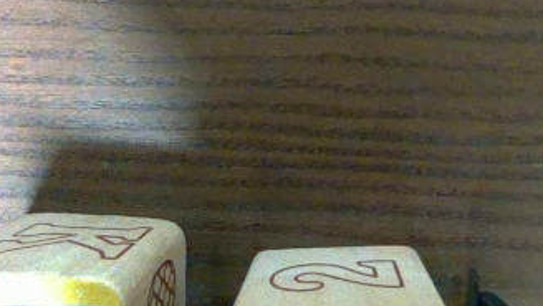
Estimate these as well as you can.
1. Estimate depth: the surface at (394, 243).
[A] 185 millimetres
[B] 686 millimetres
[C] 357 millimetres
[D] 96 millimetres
[D] 96 millimetres
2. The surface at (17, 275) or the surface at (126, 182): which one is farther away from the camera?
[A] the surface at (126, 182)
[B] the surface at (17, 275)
[A] the surface at (126, 182)
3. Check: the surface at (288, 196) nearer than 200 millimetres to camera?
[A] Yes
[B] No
[A] Yes
